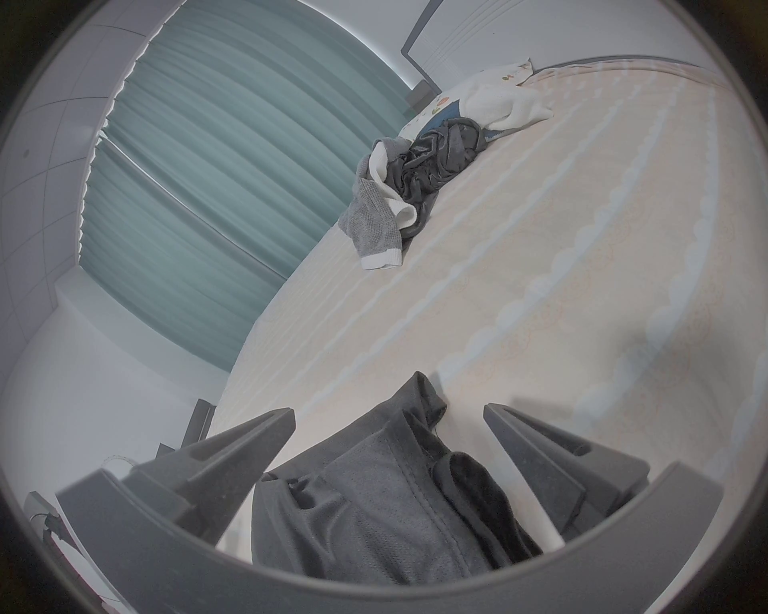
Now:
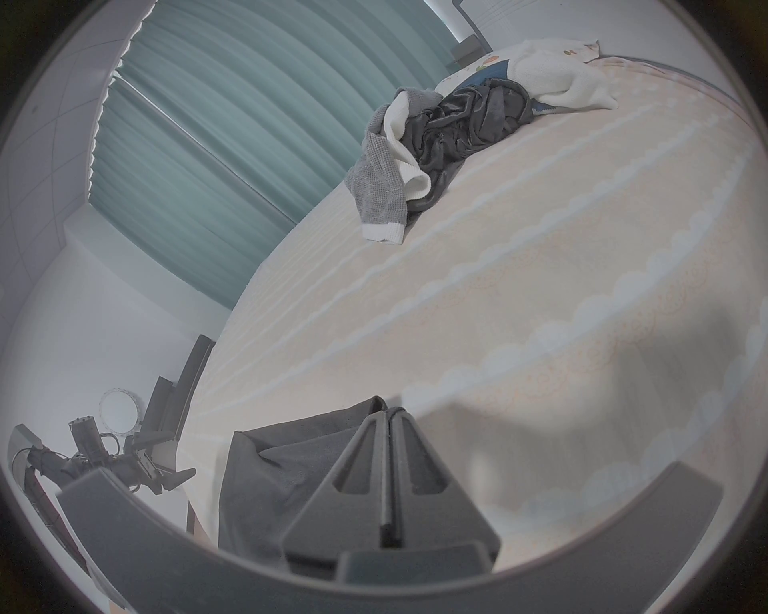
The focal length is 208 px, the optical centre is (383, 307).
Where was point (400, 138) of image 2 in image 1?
[384, 180]
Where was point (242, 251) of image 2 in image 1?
[235, 311]
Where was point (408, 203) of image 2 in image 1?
[401, 231]
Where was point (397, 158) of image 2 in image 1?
[385, 196]
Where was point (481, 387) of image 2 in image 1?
[502, 338]
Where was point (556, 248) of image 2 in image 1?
[525, 231]
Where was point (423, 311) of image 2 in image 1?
[436, 304]
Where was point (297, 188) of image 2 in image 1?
[284, 245]
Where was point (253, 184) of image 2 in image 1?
[241, 245]
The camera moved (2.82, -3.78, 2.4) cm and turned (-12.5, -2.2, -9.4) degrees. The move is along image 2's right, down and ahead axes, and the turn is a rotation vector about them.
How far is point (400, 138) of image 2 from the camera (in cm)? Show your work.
Match in image 1: (384, 180)
Lens distortion: too large to triangulate
Estimated depth ≈ 22.9 cm
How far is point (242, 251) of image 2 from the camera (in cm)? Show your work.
Match in image 1: (235, 311)
Lens distortion: too large to triangulate
Estimated depth ≈ 170.7 cm
